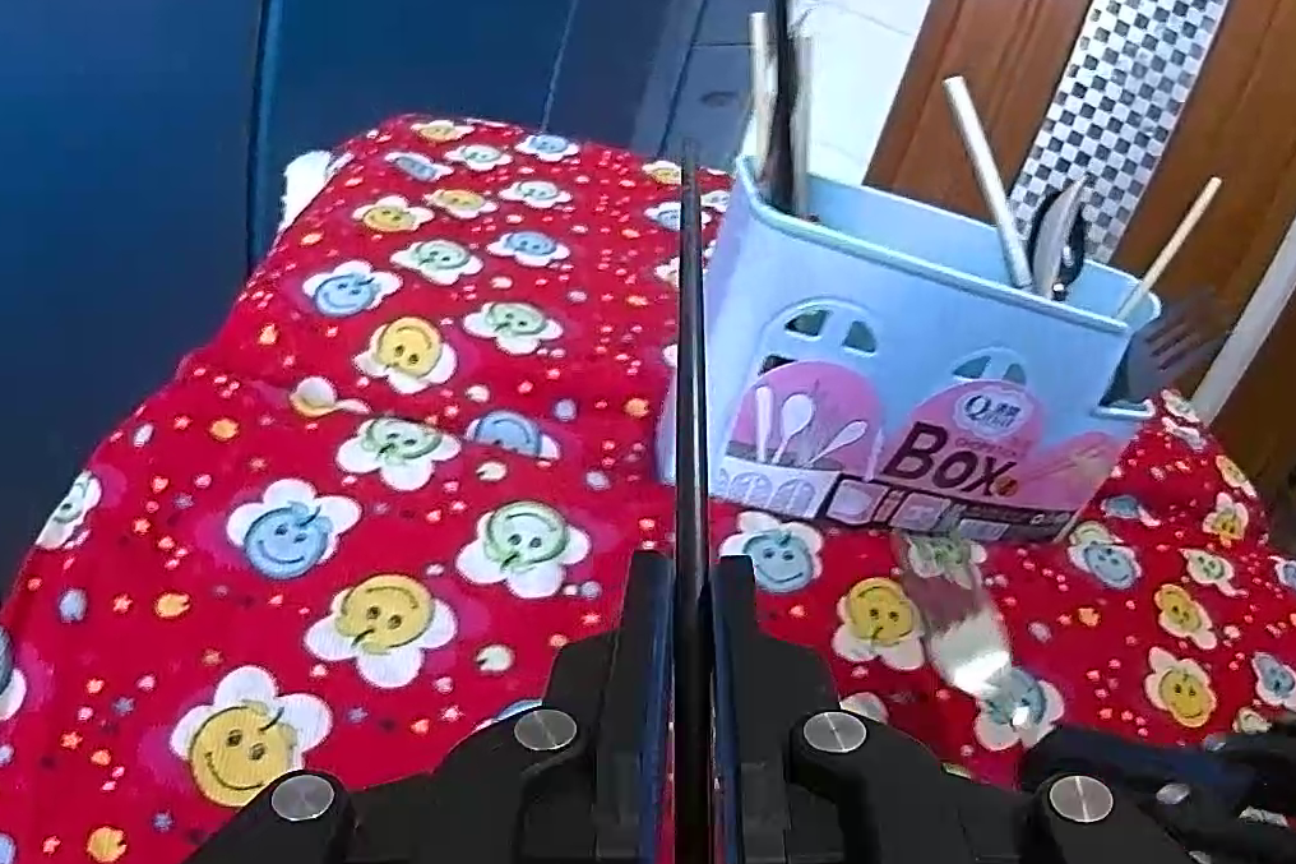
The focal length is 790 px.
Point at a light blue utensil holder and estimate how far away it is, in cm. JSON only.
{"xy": [889, 380], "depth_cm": 26.0}
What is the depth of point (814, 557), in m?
0.271
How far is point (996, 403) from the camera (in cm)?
26.4
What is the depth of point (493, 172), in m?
0.465
